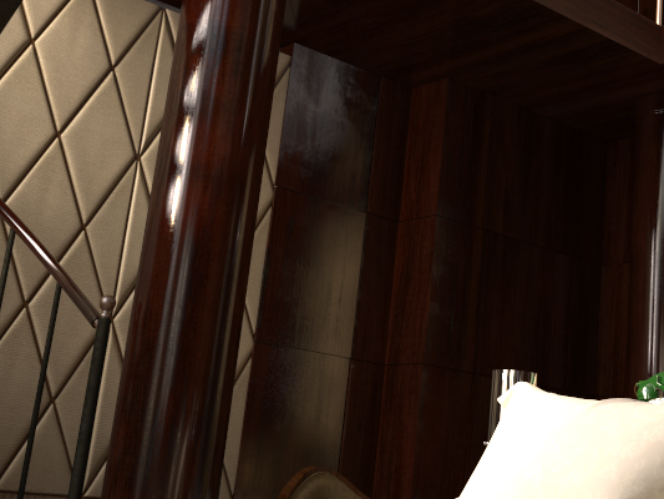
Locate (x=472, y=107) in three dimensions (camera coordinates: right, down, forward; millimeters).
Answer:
(609, -612, 4727)

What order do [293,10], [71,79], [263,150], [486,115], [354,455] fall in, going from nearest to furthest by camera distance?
[263,150]
[71,79]
[293,10]
[354,455]
[486,115]

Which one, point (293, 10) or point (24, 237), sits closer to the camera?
point (24, 237)

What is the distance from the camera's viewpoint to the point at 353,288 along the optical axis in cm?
454

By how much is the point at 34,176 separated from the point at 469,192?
180 cm

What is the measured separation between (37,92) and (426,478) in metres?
2.05

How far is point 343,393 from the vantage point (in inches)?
176

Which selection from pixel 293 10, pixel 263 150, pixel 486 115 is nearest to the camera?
pixel 263 150

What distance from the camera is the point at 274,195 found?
4.35 meters

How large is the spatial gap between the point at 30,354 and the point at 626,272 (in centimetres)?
267

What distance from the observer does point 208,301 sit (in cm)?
305

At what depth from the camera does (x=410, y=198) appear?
469cm

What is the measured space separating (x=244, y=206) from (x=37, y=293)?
3.22 feet

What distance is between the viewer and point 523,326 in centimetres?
478

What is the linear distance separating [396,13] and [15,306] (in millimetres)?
1694

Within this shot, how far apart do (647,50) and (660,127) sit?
0.45m

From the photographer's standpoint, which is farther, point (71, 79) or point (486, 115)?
point (486, 115)

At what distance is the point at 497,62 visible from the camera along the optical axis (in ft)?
14.6

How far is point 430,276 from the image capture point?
14.7ft

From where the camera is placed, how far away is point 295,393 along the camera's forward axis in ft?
14.2

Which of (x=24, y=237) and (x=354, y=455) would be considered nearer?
(x=24, y=237)

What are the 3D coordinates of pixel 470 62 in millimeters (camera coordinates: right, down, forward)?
(568, -765, 4478)

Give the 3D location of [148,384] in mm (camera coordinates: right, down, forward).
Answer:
(-480, 354, 3002)
